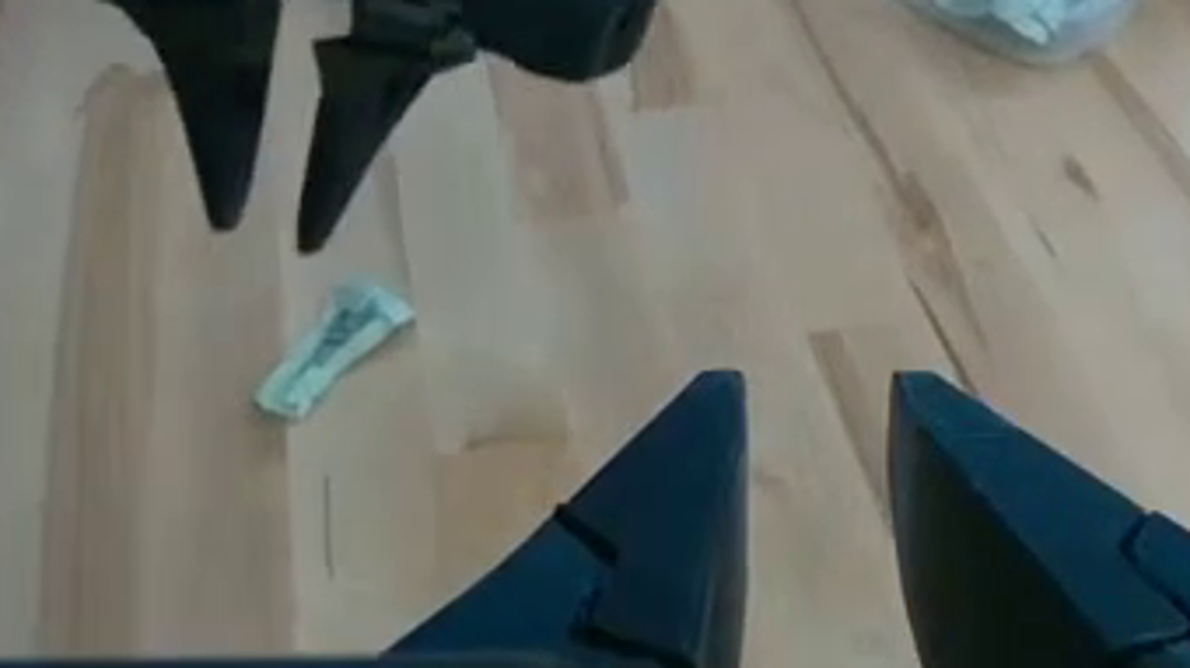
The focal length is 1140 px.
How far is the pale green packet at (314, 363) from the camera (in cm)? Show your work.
Real span ≈ 5.7 cm
Edge pixels: (268, 410), (387, 291)
Span in pixels = sqrt((387 - 268)^2 + (410 - 291)^2) = 168 px
Distance from the camera = focal length * real span / span in pixels = 1140 * 5.7 / 168 = 38.7 cm
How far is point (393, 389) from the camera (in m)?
0.386
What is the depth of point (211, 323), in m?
0.405
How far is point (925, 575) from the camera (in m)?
0.094
